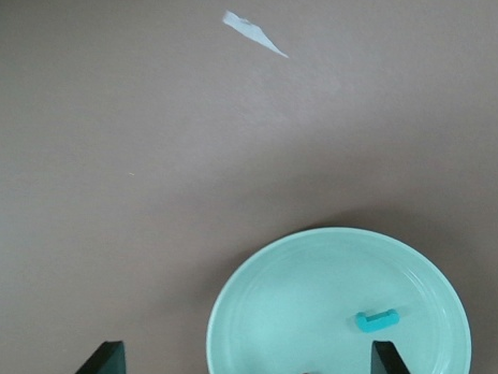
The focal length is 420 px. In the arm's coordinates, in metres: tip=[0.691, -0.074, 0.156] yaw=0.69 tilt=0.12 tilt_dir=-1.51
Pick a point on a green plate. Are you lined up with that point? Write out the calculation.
Green plate: at (273, 306)
Where the gripper would land: (275, 242)
Gap right in the picture ~ -0.004 m
Gap up in the picture ~ -0.059 m
Picture right, in the arm's axes = (cos(yaw), sin(yaw)) = (cos(0.69), sin(0.69)) = (0.771, 0.637)
Picture up, in the arm's axes = (-sin(yaw), cos(yaw)) = (-0.637, 0.771)
Move = gap right * picture right + gap up * picture up = -0.004 * (0.771, 0.637) + (-0.059) * (-0.637, 0.771) = (0.034, -0.048) m
Goal = tip + move = (0.691, -0.074) + (0.034, -0.048) = (0.725, -0.122) m
Distance to move = sqrt(0.034**2 + (-0.048)**2) = 0.059 m
Lined up (within 0.02 m)? 0.059 >= 0.02, so no
